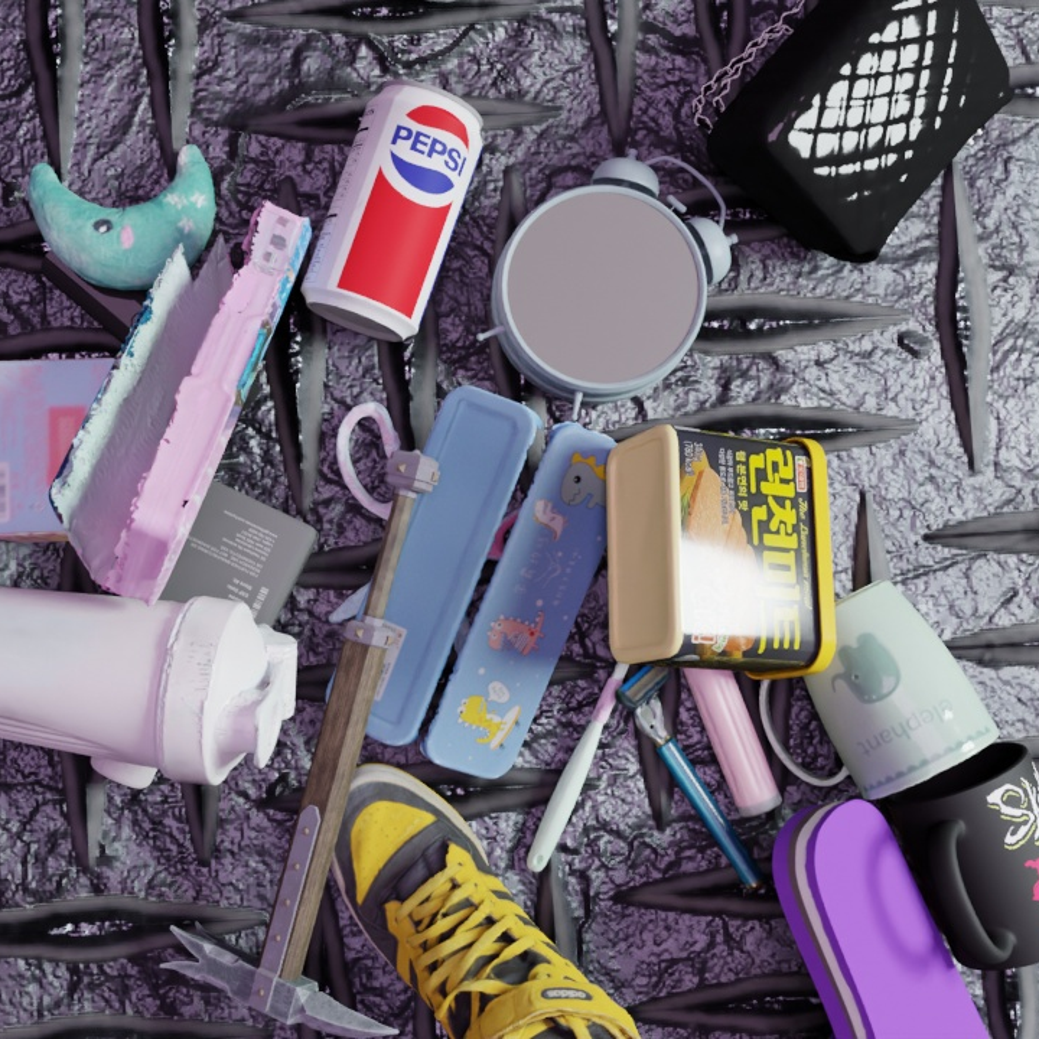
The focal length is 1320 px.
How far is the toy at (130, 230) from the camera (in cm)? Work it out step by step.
Edge pixels: (29, 206), (216, 206)
Actual span ≈ 10.7 cm
Apparent span = 216 − 29 = 187 px
Depth = focal length × actual span / apparent span = 1320 × 10.7 / 187 = 75.5 cm
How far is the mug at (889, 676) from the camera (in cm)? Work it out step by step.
Edge pixels: (838, 600), (939, 774)
Actual span ≈ 11.3 cm
Apparent span = √((939 − 838)² + (774 − 600)²) = 201 px
Depth = focal length × actual span / apparent span = 1320 × 11.3 / 201 = 74.2 cm
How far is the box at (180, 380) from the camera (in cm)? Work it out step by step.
Edge pixels: (270, 203), (101, 587)
Actual span ≈ 21.6 cm
Apparent span = √((270 − 101)² + (587 − 203)²) = 420 px
Depth = focal length × actual span / apparent span = 1320 × 21.6 / 420 = 67.9 cm
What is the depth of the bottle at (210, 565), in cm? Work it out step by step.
Edge pixels: (237, 490), (144, 785)
Actual span ≈ 17.5 cm
Apparent span = √((237 − 144)² + (785 − 490)²) = 309 px
Depth = focal length × actual span / apparent span = 1320 × 17.5 / 309 = 74.8 cm
